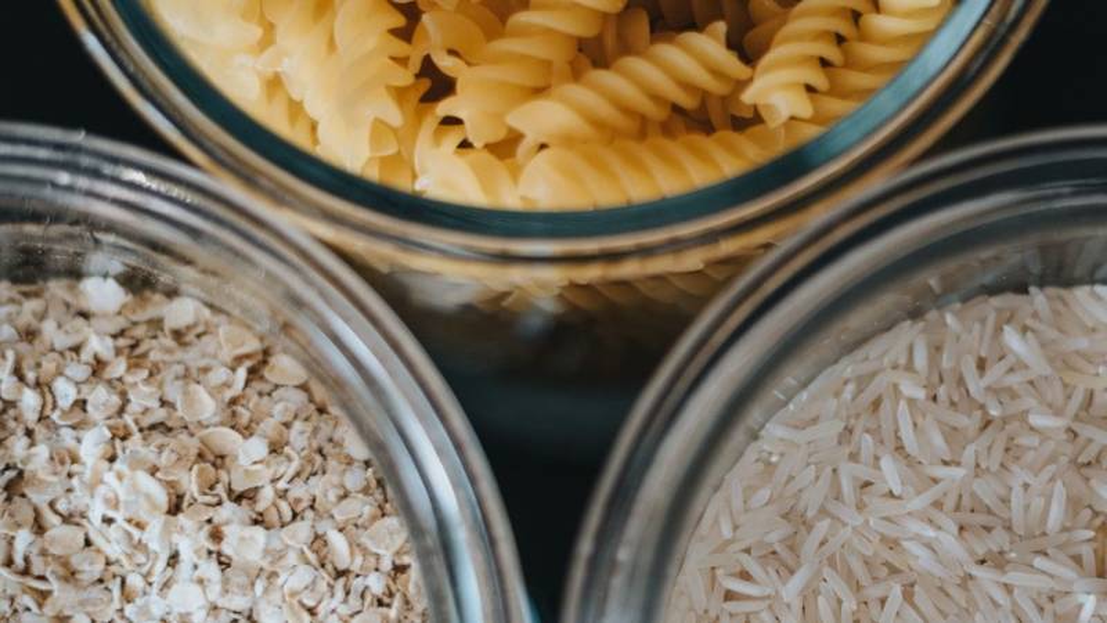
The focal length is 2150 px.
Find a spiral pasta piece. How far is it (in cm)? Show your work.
Pixel: (649, 166)
Edges: (519, 188), (818, 130)
Apparent size = sqrt((818 - 519)^2 + (188 - 130)^2) = 305 px
Physical size: about 3.6 cm
Distance = focal length * physical size / apparent size = 2150 * 3.6 / 305 = 25.4 cm
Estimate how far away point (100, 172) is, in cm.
28.5
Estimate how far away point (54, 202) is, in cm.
28.8
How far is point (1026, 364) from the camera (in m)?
0.28
